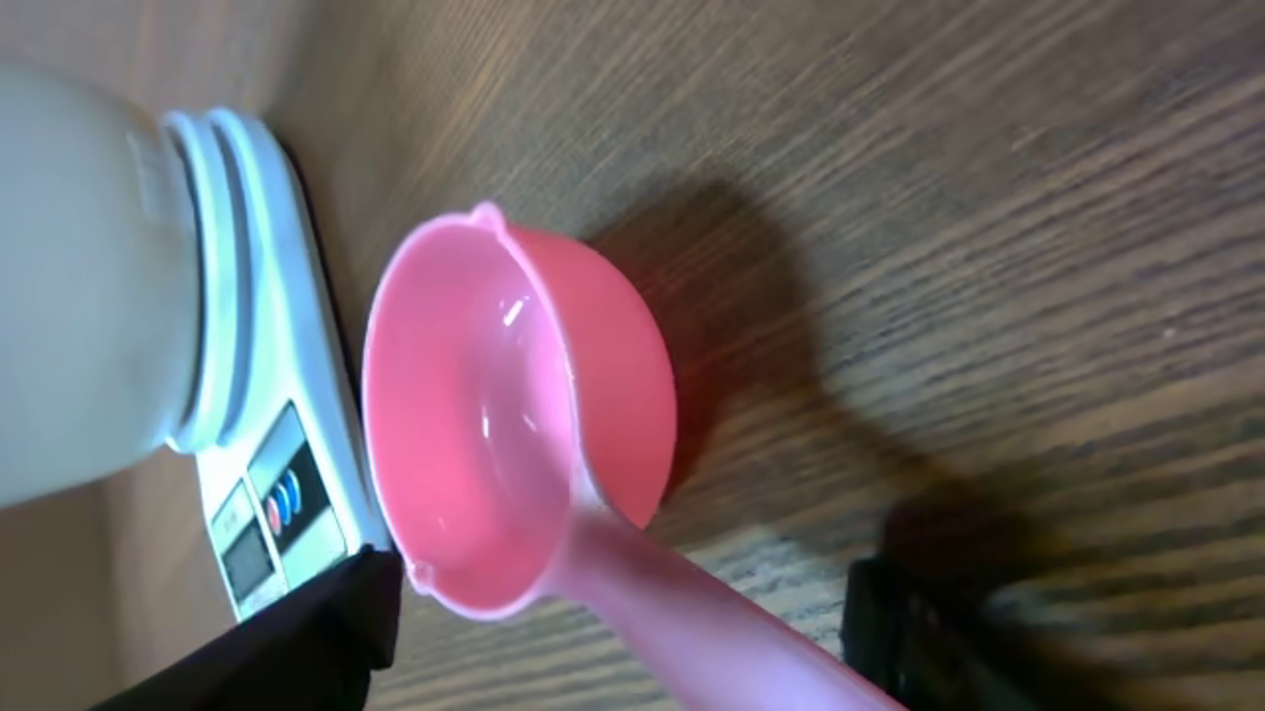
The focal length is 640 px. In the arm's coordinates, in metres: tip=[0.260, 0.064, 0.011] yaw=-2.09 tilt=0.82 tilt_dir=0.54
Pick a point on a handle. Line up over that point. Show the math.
Handle: pixel (732, 660)
Spot straight below the gripper: (624, 589)
Gap right in the image: about 0.020 m
Gap up in the image: about -0.002 m
Image right, in the arm's axes = (cos(yaw), sin(yaw)) = (cos(-2.09), sin(-2.09)) = (-0.496, -0.868)
Image up, in the arm's axes = (-sin(yaw), cos(yaw)) = (0.868, -0.496)
Move = gap right * image right + gap up * image up = 0.020 * (-0.496, -0.868) + (-0.002) * (0.868, -0.496) = (-0.012, -0.016) m
Target = tip + move = (0.260, 0.064) + (-0.012, -0.016) = (0.248, 0.048) m
Distance to move = sqrt((-0.012)^2 + (-0.016)^2) = 0.02000 m
Lined up before moving (within 0.02 m)? 0.02000 >= 0.02, so no
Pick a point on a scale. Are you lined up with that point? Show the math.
Scale: pixel (269, 427)
Spot straight below the gripper: (624, 589)
Gap right in the image: about -0.184 m
Gap up in the image: about 0.000 m
Image right, in the arm's axes = (cos(yaw), sin(yaw)) = (cos(-2.09), sin(-2.09)) = (-0.496, -0.868)
Image up, in the arm's axes = (-sin(yaw), cos(yaw)) = (0.868, -0.496)
Move = gap right * image right + gap up * image up = -0.184 * (-0.496, -0.868) + 0.000 * (0.868, -0.496) = (0.091, 0.160) m
Target = tip + move = (0.260, 0.064) + (0.091, 0.160) = (0.351, 0.224) m
Distance to move = sqrt(0.091^2 + 0.160^2) = 0.184 m
Lined up (within 0.02 m)? 0.184 >= 0.02, so no
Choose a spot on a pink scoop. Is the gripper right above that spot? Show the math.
Pink scoop: pixel (520, 397)
Spot straight below the gripper: (624, 589)
Gap right in the image: about -0.049 m
Gap up in the image: about 0.023 m
Image right, in the arm's axes = (cos(yaw), sin(yaw)) = (cos(-2.09), sin(-2.09)) = (-0.496, -0.868)
Image up, in the arm's axes = (-sin(yaw), cos(yaw)) = (0.868, -0.496)
Move = gap right * image right + gap up * image up = -0.049 * (-0.496, -0.868) + 0.023 * (0.868, -0.496) = (0.044, 0.031) m
Target = tip + move = (0.260, 0.064) + (0.044, 0.031) = (0.304, 0.095) m
Distance to move = sqrt(0.044^2 + 0.031^2) = 0.054 m
Lined up (within 0.02 m)? 0.054 >= 0.02, so no
